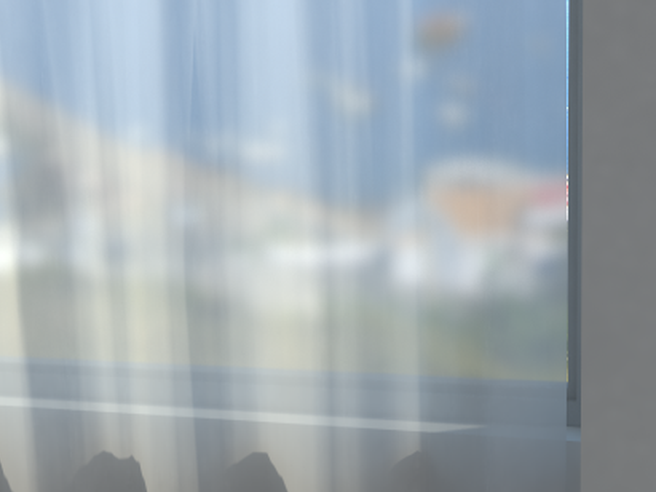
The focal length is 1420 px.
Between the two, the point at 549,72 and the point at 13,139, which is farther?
the point at 13,139

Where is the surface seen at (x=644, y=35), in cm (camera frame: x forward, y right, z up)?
(235, 50, 33)

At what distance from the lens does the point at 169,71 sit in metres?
2.68

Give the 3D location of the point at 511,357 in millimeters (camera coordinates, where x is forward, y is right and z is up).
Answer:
(2529, 323, -197)

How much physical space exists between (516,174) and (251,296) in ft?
1.91

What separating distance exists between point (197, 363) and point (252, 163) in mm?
402

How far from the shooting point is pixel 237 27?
2689 mm

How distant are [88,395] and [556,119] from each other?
1.10m

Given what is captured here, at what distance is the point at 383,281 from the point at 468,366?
0.23 metres

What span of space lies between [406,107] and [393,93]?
4 cm

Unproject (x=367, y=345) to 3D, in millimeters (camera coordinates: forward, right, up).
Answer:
(2646, 74, -187)

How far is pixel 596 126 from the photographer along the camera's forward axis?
2.39 meters

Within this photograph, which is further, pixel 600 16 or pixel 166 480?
pixel 166 480

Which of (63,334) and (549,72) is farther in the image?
(63,334)

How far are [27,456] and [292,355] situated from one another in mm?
623

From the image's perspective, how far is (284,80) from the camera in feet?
8.60

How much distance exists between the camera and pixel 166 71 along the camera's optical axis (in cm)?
268

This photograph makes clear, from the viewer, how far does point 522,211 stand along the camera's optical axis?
250 cm

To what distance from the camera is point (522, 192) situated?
8.20 ft

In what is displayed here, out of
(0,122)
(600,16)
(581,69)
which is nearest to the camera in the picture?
(600,16)

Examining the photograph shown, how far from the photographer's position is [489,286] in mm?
2504

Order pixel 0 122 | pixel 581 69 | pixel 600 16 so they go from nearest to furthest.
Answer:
pixel 600 16 → pixel 581 69 → pixel 0 122

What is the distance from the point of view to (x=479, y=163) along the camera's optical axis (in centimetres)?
250
